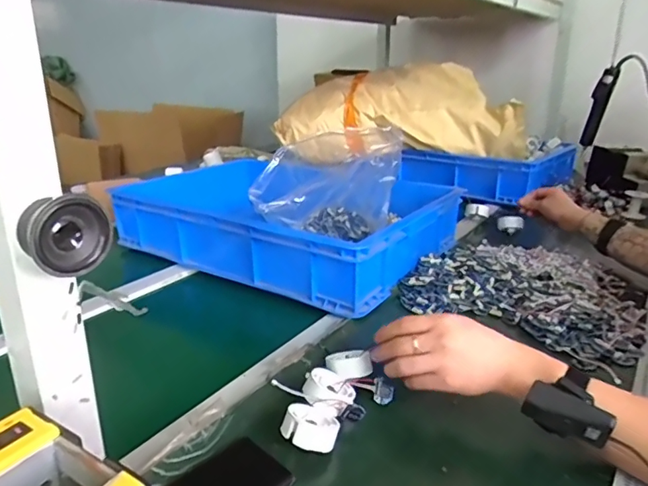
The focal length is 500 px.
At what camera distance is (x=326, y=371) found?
0.568m

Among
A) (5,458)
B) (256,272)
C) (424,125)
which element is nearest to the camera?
(5,458)

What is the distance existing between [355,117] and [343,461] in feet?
3.356

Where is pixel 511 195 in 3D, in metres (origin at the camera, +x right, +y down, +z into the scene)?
(0.474, -0.119, 1.256)

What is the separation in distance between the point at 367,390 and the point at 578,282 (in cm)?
49.1

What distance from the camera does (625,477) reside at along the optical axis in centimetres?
46.3

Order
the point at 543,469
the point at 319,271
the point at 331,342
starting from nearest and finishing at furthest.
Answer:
the point at 543,469
the point at 331,342
the point at 319,271

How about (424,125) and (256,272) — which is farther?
(424,125)

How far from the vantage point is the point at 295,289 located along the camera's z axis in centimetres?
77.7

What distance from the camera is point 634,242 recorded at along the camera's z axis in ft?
2.891

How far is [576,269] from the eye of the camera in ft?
2.906

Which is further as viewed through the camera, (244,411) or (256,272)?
(256,272)

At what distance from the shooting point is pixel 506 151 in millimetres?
1348

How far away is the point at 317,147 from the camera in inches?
54.37

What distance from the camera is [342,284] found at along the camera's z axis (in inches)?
28.39

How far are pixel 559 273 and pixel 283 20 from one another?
6.569ft

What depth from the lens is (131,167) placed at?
2.663m

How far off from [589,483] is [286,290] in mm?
469

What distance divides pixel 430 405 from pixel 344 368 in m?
0.104

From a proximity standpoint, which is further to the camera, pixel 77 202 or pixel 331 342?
pixel 331 342

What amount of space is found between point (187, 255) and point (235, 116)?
6.132 feet

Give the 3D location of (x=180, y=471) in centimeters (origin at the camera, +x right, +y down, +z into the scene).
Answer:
(-13.5, 21.6, 46.7)

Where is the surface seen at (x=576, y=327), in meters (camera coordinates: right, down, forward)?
(0.355, 0.119, 0.700)
